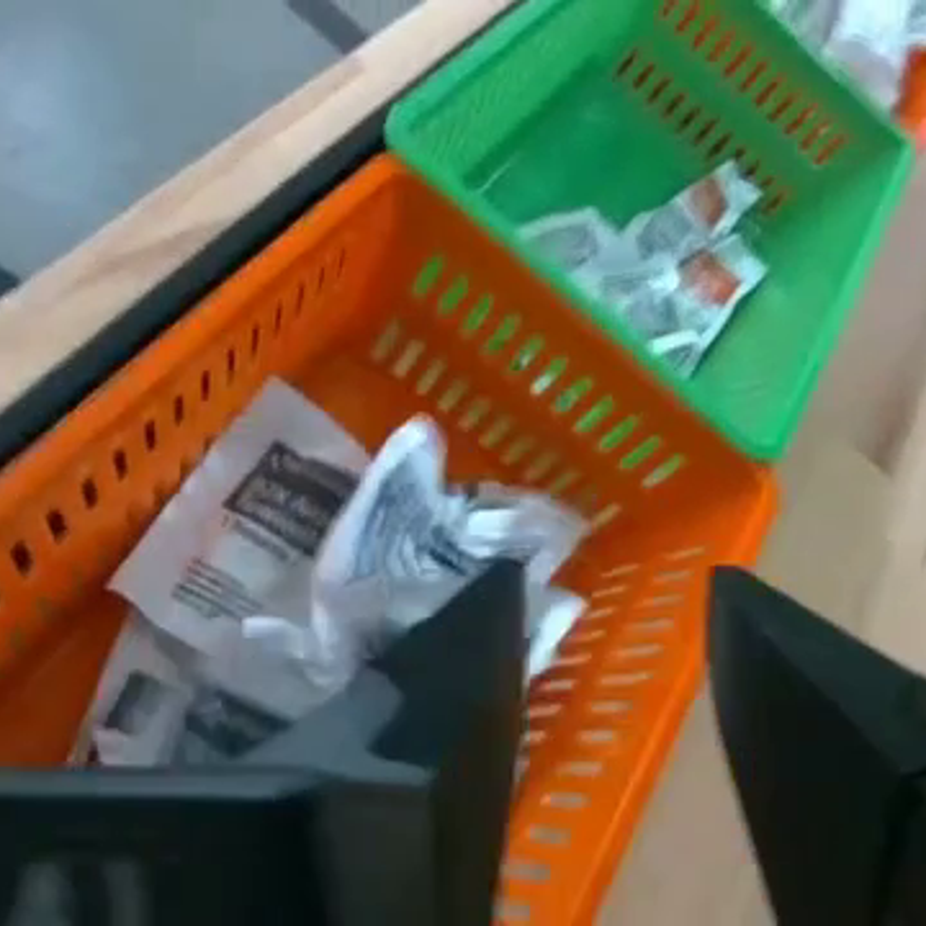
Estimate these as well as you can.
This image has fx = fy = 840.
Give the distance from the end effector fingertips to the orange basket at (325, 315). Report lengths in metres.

0.110m in a straight line.

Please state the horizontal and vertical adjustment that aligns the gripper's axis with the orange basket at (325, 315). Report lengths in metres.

Move 0.061m left and 0.025m up.

